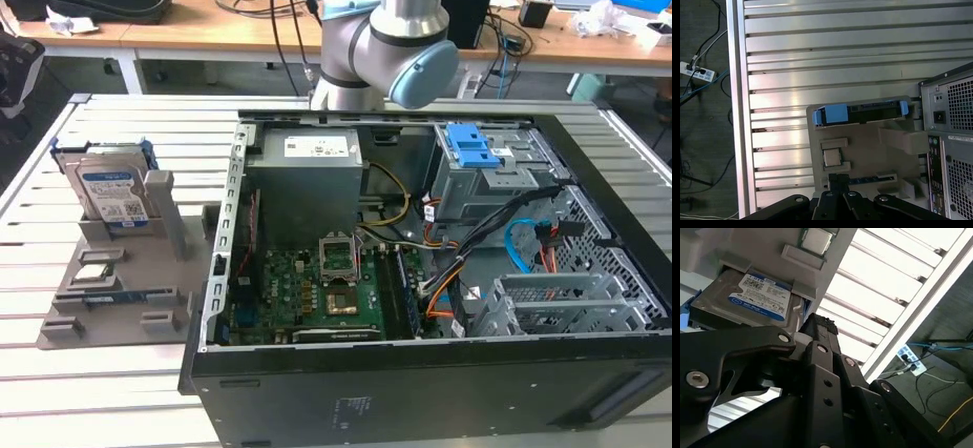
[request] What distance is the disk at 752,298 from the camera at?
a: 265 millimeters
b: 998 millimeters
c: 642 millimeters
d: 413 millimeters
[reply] a
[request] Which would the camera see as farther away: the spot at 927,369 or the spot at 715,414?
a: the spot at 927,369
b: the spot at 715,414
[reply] a
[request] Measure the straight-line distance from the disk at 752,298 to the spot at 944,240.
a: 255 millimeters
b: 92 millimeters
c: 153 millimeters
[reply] a
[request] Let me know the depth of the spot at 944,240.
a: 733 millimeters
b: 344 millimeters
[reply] b
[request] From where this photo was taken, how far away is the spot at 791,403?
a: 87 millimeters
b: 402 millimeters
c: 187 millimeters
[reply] a
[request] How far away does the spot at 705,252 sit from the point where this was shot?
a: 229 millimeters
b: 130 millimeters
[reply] a
